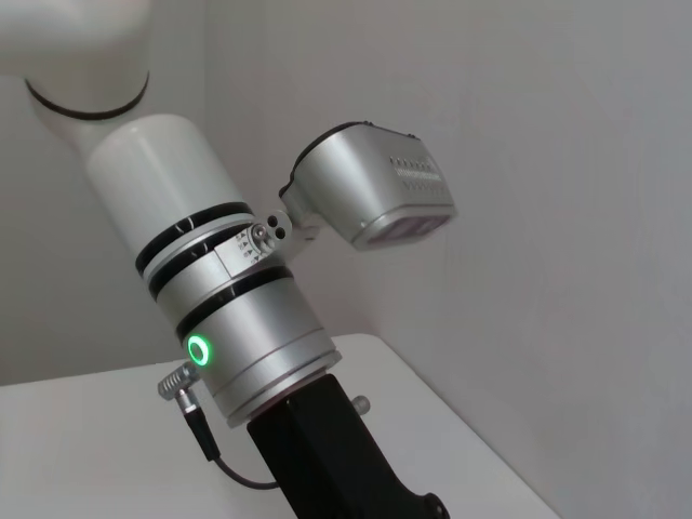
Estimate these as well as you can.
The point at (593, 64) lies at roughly 0.491 m from the camera.
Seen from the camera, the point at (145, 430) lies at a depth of 0.648 m.
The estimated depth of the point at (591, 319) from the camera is 0.525 m.
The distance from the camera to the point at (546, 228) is 0.555 m.
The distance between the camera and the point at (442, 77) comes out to 0.648 m.
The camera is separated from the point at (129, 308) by 1.435 m.
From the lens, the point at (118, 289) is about 1.415 m away.
